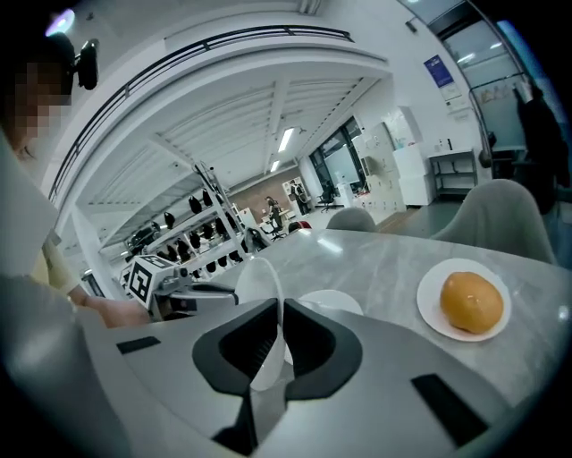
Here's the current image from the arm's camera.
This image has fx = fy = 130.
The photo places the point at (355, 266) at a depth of 1.0 ft.
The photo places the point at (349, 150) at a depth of 11.3 ft.
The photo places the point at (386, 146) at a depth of 6.1 ft.
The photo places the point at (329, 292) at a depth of 0.8 ft.
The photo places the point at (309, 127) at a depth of 11.1 ft.
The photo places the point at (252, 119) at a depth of 7.0 ft.
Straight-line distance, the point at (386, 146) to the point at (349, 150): 6.0 ft.
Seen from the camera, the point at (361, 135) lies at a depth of 7.3 ft.
